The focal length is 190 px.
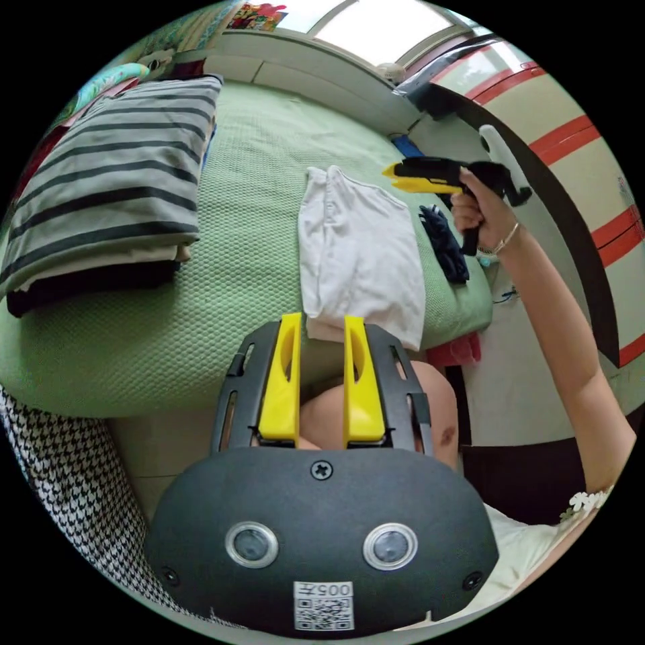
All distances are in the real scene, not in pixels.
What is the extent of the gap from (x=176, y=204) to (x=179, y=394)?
22.1 centimetres

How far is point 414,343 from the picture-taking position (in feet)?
1.17

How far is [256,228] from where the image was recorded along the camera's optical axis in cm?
25.9

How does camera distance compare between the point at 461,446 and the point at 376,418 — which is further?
the point at 461,446

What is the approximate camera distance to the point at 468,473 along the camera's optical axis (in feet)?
3.85

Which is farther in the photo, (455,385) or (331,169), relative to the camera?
(455,385)

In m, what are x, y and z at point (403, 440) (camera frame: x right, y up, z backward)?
(0.030, -0.042, -0.061)

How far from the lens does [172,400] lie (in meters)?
0.18

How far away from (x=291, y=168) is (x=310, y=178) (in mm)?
49

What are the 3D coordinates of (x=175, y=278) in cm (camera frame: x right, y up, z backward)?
(-19.2, 6.5, -19.4)

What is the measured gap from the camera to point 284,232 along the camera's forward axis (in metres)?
0.28

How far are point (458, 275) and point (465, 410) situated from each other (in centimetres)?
135.4

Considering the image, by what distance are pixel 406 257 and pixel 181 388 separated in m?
0.51

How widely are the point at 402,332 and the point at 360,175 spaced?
0.49 m

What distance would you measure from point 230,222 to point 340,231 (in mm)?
202

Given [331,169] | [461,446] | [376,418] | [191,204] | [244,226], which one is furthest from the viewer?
[461,446]

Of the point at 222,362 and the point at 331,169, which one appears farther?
the point at 331,169

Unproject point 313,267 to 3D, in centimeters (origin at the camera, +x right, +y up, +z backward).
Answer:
(-1.8, 9.6, -28.7)

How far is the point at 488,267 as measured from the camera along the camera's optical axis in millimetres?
995

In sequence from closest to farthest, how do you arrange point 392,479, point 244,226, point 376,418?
point 392,479, point 376,418, point 244,226

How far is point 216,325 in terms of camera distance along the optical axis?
8.31 inches

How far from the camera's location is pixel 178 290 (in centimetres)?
19.4

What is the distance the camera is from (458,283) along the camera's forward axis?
0.59 meters
